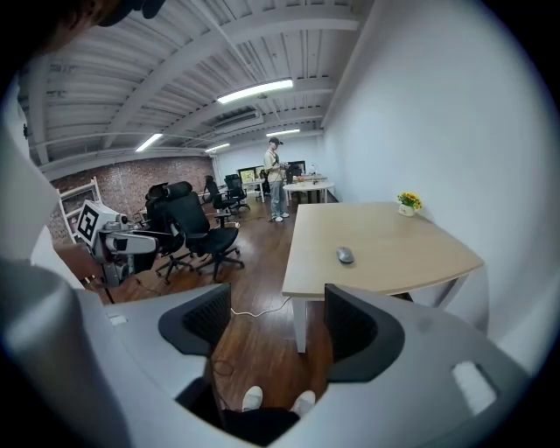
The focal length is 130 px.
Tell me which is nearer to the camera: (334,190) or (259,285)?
(259,285)

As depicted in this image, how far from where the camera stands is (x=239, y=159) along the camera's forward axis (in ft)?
19.26

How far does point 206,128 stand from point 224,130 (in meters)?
0.77

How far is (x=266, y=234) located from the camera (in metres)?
2.52

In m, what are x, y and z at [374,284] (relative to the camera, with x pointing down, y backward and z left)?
(0.210, -0.370, -0.318)

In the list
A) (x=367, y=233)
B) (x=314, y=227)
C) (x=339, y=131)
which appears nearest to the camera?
(x=367, y=233)

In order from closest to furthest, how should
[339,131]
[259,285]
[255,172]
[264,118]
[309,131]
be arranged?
[259,285], [339,131], [264,118], [309,131], [255,172]

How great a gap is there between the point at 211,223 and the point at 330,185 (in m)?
3.16

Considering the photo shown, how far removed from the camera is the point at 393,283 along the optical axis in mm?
349

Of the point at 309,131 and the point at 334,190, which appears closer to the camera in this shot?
the point at 334,190

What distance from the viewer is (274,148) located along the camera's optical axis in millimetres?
2517

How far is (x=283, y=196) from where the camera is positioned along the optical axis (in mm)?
2979

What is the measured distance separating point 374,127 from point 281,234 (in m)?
2.19

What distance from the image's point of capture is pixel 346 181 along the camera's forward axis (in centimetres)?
282.6

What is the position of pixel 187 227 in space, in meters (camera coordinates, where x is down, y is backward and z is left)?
(0.058, -1.351, 1.073)

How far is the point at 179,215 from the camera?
1292 mm

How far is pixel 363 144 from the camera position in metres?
1.66

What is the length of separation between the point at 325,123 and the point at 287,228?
169.75 inches

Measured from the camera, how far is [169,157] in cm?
417.5

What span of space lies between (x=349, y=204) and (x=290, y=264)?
0.94 meters

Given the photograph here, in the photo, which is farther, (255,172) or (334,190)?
(255,172)

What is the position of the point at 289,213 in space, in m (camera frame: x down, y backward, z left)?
(-0.259, -3.446, -0.232)

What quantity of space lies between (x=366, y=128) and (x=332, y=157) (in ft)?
8.73
